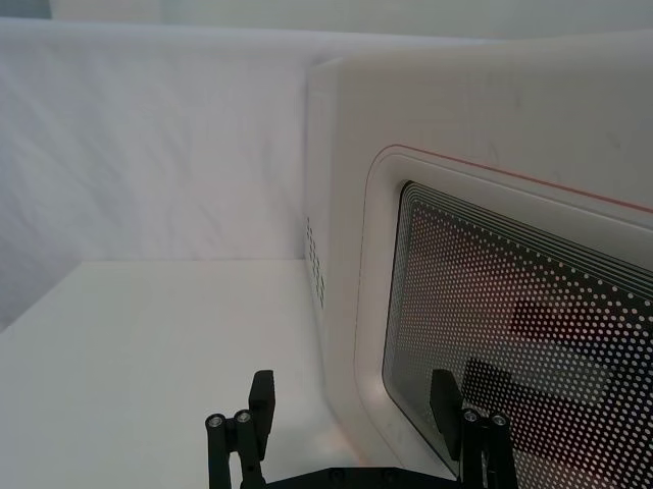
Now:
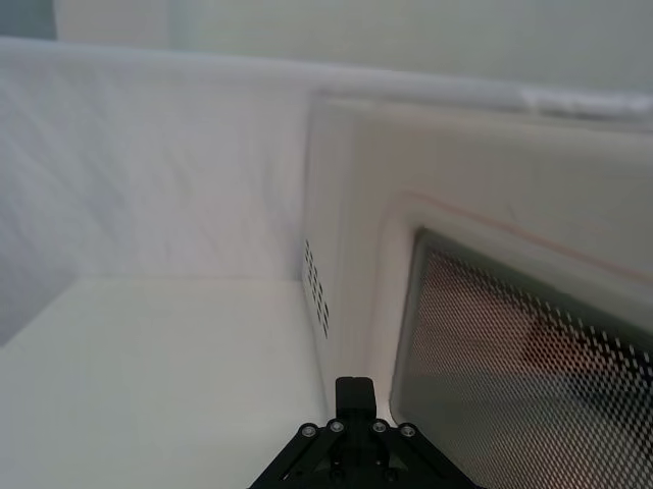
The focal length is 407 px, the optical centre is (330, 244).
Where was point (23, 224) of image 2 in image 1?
[26, 208]
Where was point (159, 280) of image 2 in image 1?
[162, 262]
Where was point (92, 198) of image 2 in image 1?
[92, 180]
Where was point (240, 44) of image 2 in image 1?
[237, 19]
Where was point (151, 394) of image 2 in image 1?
[148, 372]
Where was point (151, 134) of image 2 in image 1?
[148, 114]
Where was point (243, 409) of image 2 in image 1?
[240, 386]
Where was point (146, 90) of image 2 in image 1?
[141, 67]
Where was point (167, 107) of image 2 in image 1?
[163, 85]
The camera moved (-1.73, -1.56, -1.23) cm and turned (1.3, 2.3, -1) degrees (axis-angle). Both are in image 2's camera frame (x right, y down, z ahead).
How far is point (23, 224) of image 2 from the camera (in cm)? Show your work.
Same point in image 1: (26, 208)
Lens distortion: small
With the camera's turn undone = (26, 208) rotated by (-1.3, -2.3, 1) degrees = (1, 211)
Shift in x = 1 − 23 = -22 px
Pixels from centre = 1 − 330 = -329 px
Depth = (focal length × move right − pixels from centre × move ahead) ÷ shift = (407 × (-1.73) − (-329) × (-1.23)) ÷ (-22) = (-704.11 − 404.67) ÷ (-22) = -1108.78 ÷ (-22) = 50.4 cm
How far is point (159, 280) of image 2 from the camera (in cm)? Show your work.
Same point in image 1: (162, 262)
Lens distortion: small
With the camera's turn undone = (162, 262) rotated by (-1.3, -2.3, 1) degrees = (142, 269)
Shift in x = 142 − 159 = -17 px
Pixels from centre = 142 − 330 = -188 px
Depth = (focal length × move right − pixels from centre × move ahead) ÷ shift = (407 × (-1.73) − (-188) × (-1.23)) ÷ (-17) = (-704.11 − 231.24) ÷ (-17) = -935.35 ÷ (-17) = 55.0 cm
